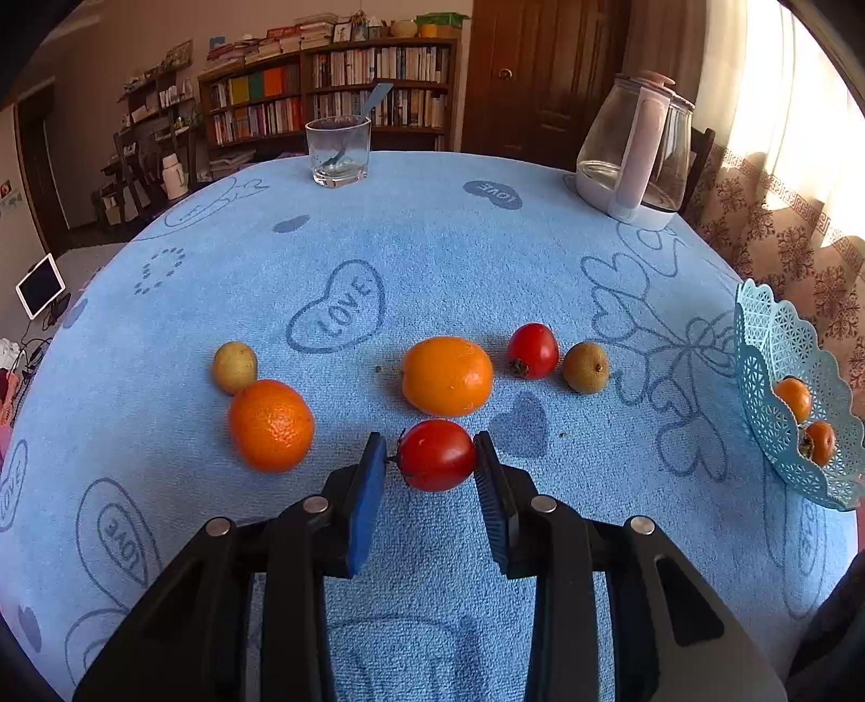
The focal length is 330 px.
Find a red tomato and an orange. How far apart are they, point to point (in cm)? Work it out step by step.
Red tomato: pixel (437, 452), depth ≈ 11.0 cm
Orange: pixel (271, 425), depth ≈ 11.4 cm
Offset in the image plane ≈ 6.2 cm
Depth offset = 11.4 − 11.0 = 0.4 cm
Straight-line distance = √(offset in the image plane² + depth offset²) = √(6.2² + 0.4²) = 6.2 cm
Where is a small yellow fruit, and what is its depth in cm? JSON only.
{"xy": [235, 364], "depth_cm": 14.4}
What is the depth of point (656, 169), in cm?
28.4
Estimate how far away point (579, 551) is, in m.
0.056
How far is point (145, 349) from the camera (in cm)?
16.2
